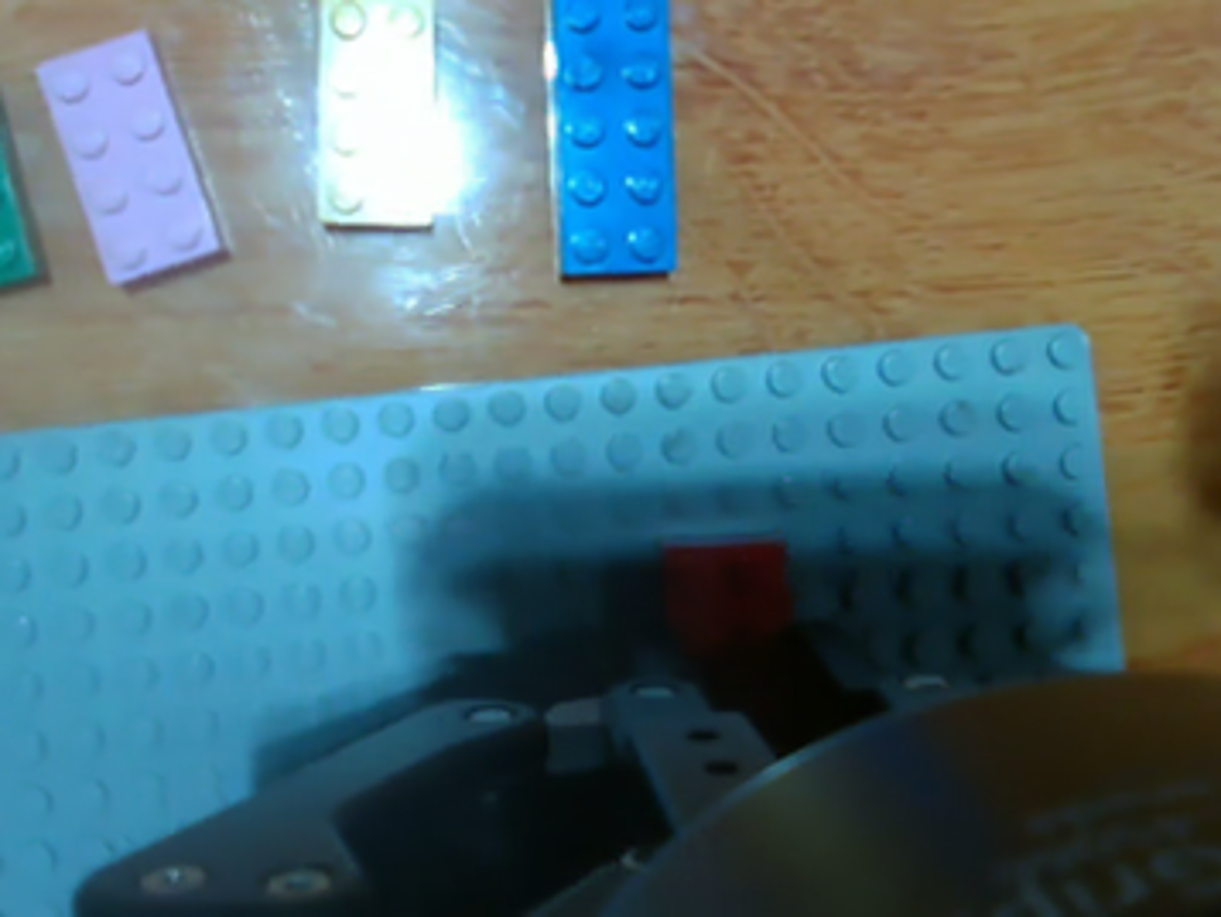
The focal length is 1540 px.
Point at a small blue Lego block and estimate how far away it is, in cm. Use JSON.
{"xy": [610, 90], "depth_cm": 21.6}
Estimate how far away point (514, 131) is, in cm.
22.4
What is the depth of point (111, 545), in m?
0.220
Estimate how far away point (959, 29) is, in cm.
22.6
